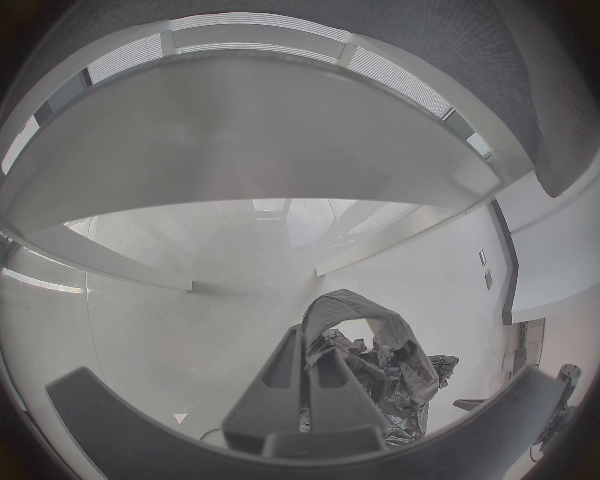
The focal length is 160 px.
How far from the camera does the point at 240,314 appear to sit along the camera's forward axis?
337mm

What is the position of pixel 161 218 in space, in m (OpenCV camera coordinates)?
(-0.374, -0.060, 0.348)

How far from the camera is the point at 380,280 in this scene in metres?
0.455

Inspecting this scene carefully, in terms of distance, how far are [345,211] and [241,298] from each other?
39.2 cm

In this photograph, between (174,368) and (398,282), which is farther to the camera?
(398,282)

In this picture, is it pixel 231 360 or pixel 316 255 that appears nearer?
pixel 231 360

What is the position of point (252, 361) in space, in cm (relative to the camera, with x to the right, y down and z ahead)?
(-11.0, 27.4, 30.9)

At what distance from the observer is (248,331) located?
0.330 m

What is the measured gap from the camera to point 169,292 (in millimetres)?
305

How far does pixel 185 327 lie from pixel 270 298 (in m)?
0.213

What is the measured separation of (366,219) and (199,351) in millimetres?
598

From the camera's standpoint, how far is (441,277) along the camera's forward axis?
54.0 centimetres

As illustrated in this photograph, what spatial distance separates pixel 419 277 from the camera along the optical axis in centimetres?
50.4

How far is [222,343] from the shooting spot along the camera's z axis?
0.999 feet

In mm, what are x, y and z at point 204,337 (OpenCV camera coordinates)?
(-217, 216, 299)

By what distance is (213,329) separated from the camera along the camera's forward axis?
31.0cm

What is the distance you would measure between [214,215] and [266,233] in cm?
14.6

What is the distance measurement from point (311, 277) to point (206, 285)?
0.839ft

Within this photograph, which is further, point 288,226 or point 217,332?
point 288,226

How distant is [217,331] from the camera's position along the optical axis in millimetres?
311

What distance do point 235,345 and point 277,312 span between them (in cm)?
12.5
